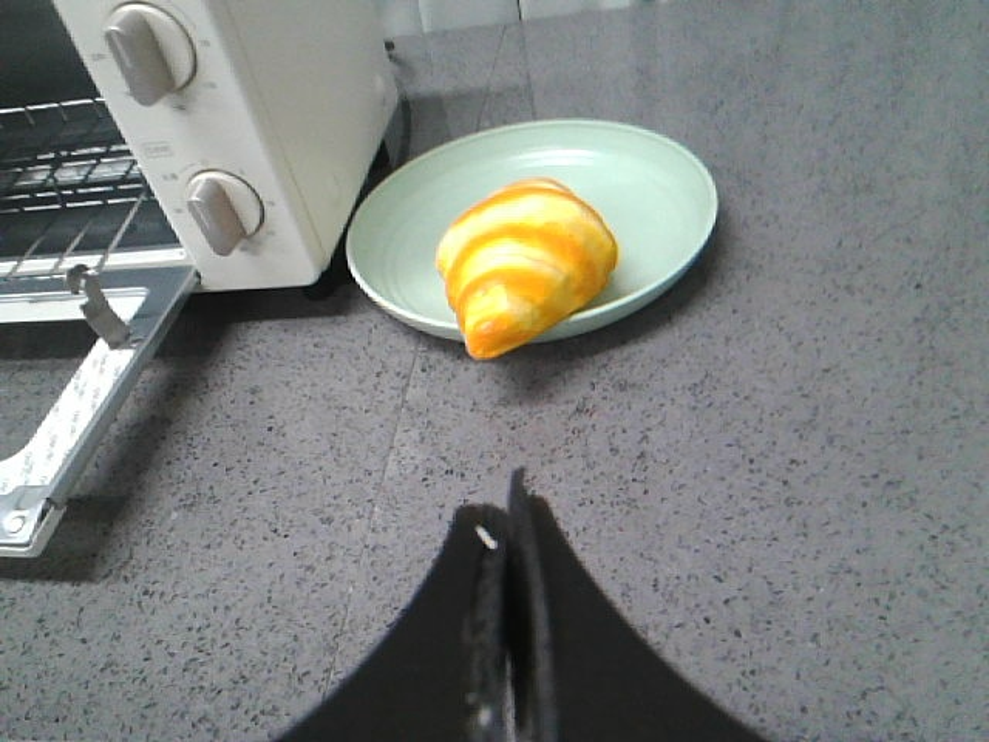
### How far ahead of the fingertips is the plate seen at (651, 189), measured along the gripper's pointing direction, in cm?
34 centimetres

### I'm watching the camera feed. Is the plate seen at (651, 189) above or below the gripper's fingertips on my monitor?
above

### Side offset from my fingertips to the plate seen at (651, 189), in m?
right by 0.09 metres

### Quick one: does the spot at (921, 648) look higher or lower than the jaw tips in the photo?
lower

